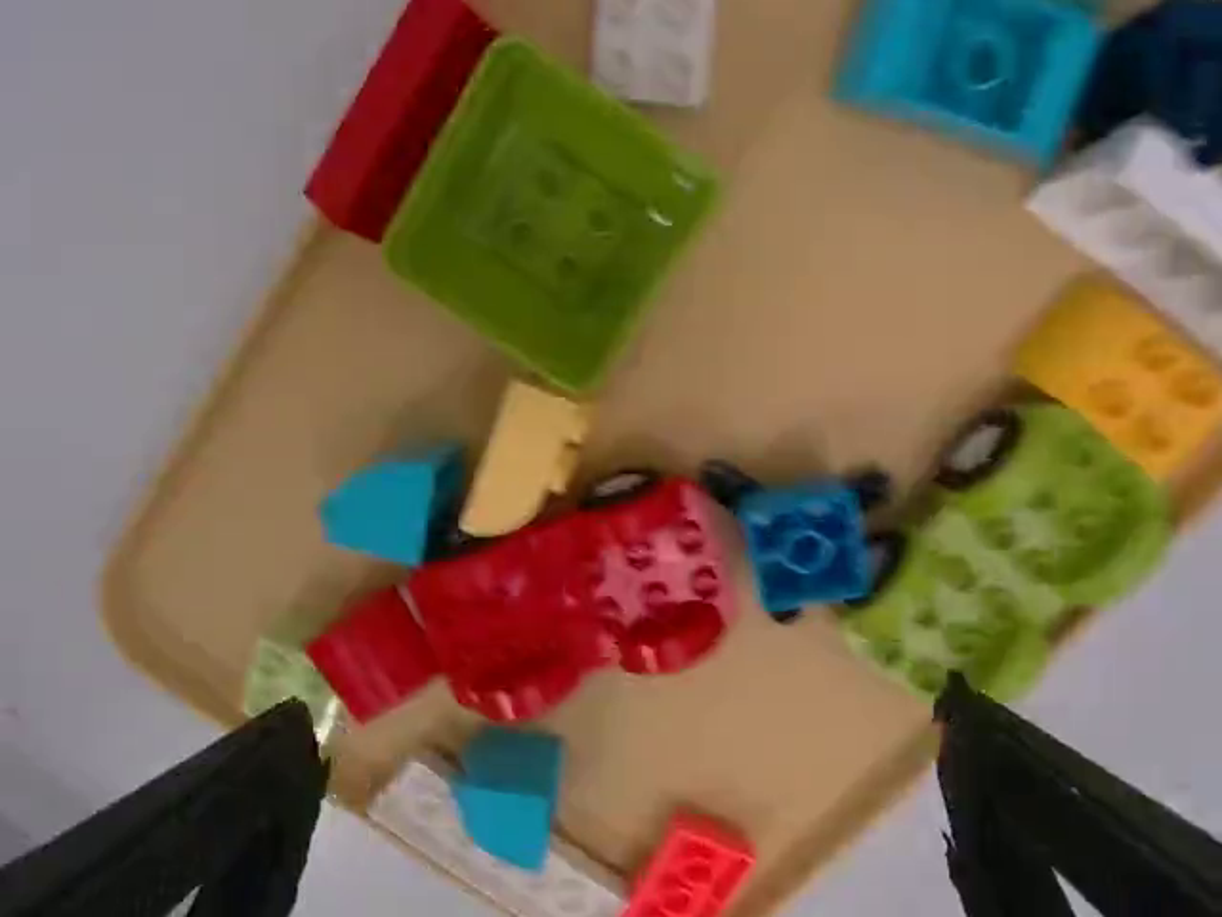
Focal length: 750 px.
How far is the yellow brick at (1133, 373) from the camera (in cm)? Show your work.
Physical span ≈ 3.4 cm
Edge pixels: (1096, 426), (1168, 325)
Span in pixels = √((1168 - 1096)² + (426 - 325)²) = 124 px
Depth = focal length × physical span / span in pixels = 750 × 3.4 / 124 = 20.6 cm
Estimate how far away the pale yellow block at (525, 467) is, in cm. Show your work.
Physical span ≈ 2.6 cm
Edge pixels: (483, 452), (567, 483)
Span in pixels = √((567 - 483)² + (483 - 452)²) = 90 px
Depth = focal length × physical span / span in pixels = 750 × 2.6 / 90 = 21.7 cm
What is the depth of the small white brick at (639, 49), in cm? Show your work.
Physical span ≈ 3.3 cm
Edge pixels: (593, 46), (711, 55)
Span in pixels = √((711 - 593)² + (55 - 46)²) = 118 px
Depth = focal length × physical span / span in pixels = 750 × 3.3 / 118 = 21.0 cm
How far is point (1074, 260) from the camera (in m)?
0.217
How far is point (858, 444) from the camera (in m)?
0.236
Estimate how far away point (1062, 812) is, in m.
0.067
